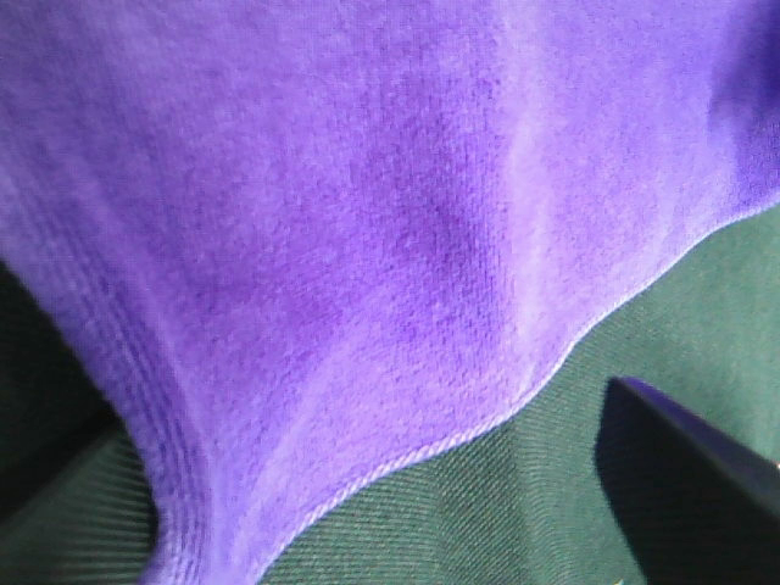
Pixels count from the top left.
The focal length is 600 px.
How far would my fingertips travel in a straight line to get to the towel at column 318, row 232 in cm? Reply in plain English.
About 4.1 cm.

